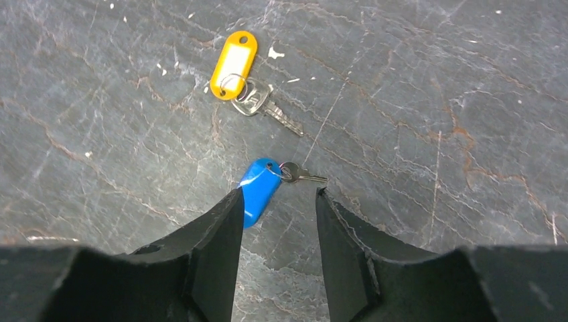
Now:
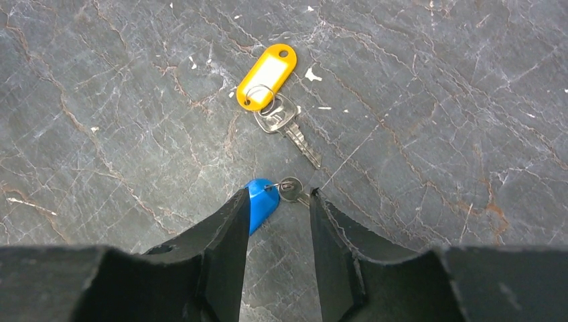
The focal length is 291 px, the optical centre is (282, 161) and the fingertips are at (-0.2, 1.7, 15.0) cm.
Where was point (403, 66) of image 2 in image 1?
[353, 24]
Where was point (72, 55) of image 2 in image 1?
[43, 90]
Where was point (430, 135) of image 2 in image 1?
[391, 80]
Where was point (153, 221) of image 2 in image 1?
[168, 221]
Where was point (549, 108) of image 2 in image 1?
[487, 31]
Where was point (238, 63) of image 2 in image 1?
[204, 59]
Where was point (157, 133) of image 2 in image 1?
[148, 142]
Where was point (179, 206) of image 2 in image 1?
[187, 202]
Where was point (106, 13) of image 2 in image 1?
[63, 42]
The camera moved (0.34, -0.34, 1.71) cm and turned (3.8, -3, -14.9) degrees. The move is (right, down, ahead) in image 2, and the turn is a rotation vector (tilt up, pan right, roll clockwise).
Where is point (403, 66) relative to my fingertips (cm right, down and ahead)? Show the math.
Match in image 1: (353, 24)
Lens distortion: small
With the camera's turn undone = (353, 24) rotated by (-3.8, 3, 14.9) degrees = (397, 69)
Shift in x = 397 - 403 = -6 px, too small to triangulate
Depth ≈ 18.0 cm
Right of the camera ≈ 7.6 cm
Down from the camera ≈ -6.0 cm
From the fingertips = (right, down, depth) - fingertips = (7.6, -6.0, 18.0) - (-0.2, 1.7, 15.0) = (7.8, -7.7, 3.0) cm
Between the fingers? no
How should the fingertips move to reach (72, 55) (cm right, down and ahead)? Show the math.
Match in image 1: (43, 90)
Lens distortion: small
With the camera's turn undone = (43, 90) rotated by (-3.8, 3, 14.9) degrees = (94, 59)
Shift in x = 94 - 72 = 22 px
Pixels from centre = 94 - 282 = -188 px
Depth = (focal length × move right - pixels from centre × move ahead) / shift = (291 × 0.34 - (-188) × 1.71) / 22 = (98.94 - (-321.48)) / 22 = 420.42 / 22 = 19.1 cm
Right of the camera ≈ -14.0 cm
Down from the camera ≈ -7.1 cm
From the fingertips = (right, down, depth) - fingertips = (-14.0, -7.1, 19.1) - (-0.2, 1.7, 15.0) = (-13.8, -8.8, 4.1) cm
Between the fingers? no
